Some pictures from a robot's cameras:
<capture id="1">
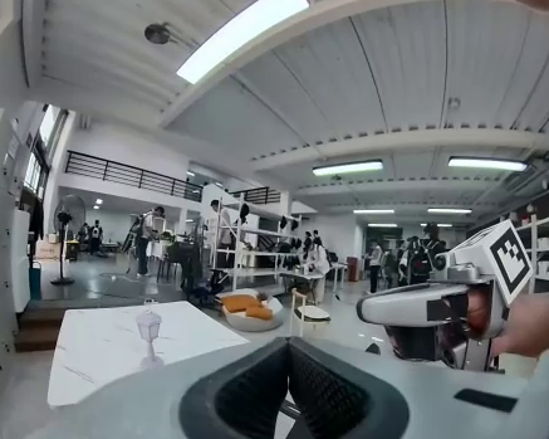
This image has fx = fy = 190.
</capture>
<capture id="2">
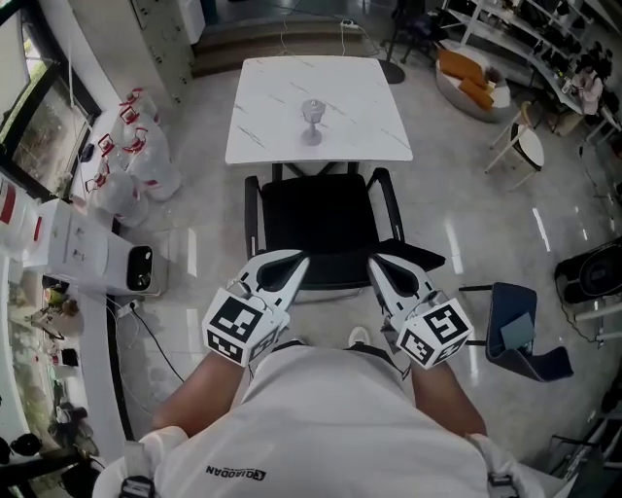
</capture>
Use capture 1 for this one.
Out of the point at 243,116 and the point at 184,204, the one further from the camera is the point at 184,204.
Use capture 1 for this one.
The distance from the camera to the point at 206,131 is 9.6 feet.
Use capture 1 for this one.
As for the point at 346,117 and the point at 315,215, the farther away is the point at 315,215.
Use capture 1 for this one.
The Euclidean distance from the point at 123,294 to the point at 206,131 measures 9.2 feet.
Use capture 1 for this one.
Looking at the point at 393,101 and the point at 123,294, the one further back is the point at 123,294.
